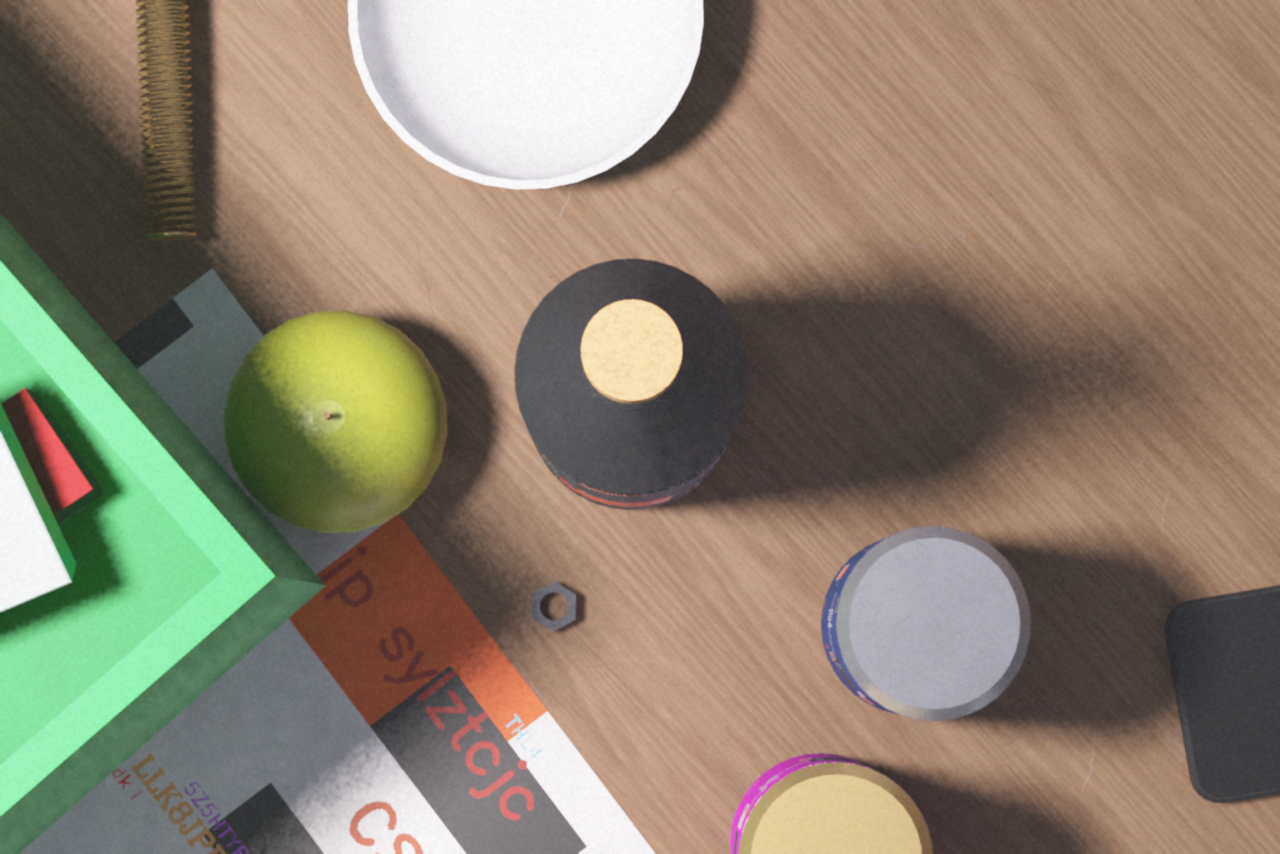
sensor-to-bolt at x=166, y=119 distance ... 1.50 meters
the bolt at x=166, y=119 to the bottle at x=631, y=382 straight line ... 0.34 meters
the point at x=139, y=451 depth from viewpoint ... 1.31 meters
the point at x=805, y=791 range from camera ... 1.40 meters
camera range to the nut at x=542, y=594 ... 1.52 meters
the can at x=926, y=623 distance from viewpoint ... 1.40 meters
